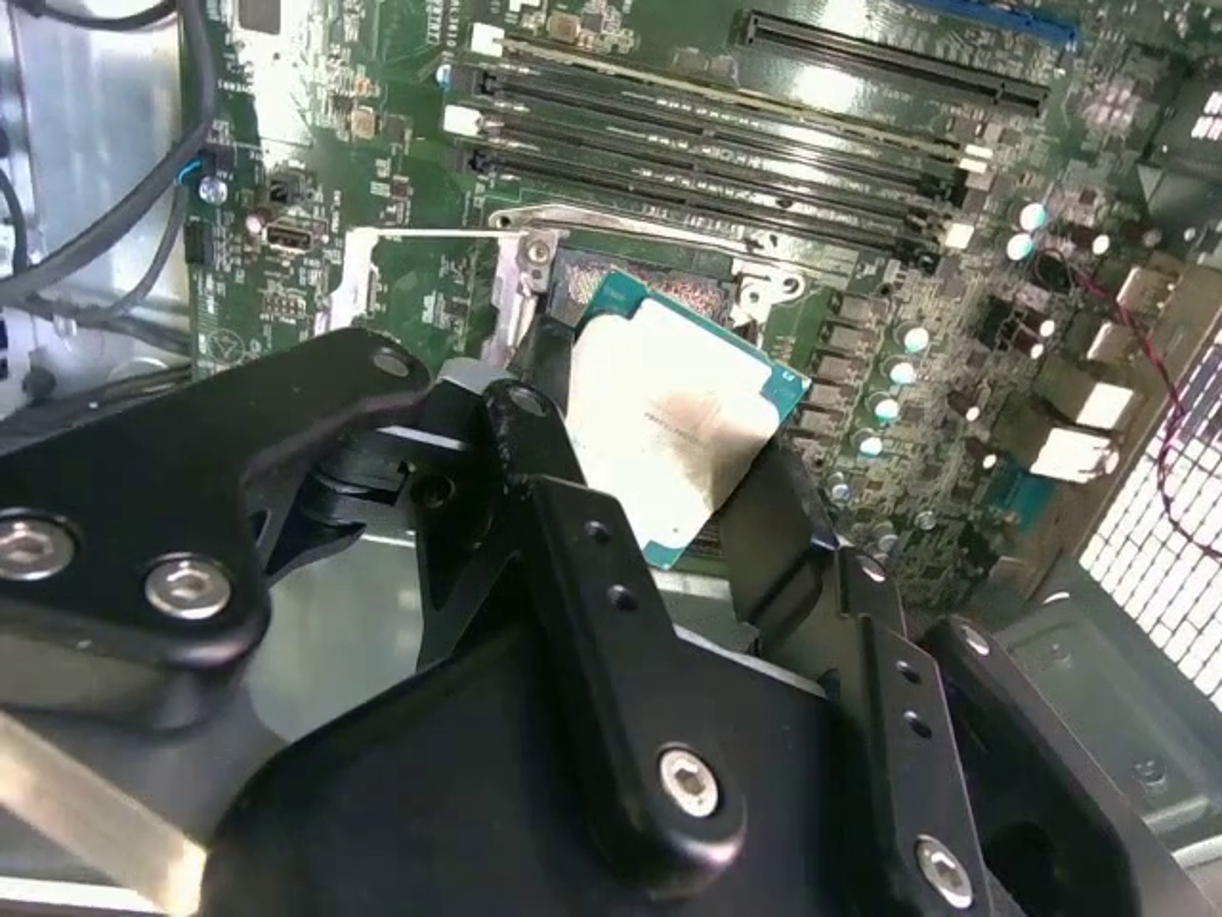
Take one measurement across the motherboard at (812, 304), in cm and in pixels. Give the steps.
Real span ≈ 31.7 cm
Edge pixels: (191, 304), (1175, 304)
Span in pixels = 1175 − 191 = 984 px
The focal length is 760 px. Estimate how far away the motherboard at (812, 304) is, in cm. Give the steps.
Distance = focal length × real span / span in pixels = 760 × 31.7 / 984 = 24.5 cm
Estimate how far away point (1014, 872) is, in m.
0.091
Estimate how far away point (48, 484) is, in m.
0.063
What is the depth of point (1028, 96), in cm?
21.6
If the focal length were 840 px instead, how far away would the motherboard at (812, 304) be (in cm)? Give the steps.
Distance = focal length × real span / span in pixels = 840 × 31.7 / 984 = 27.1 cm
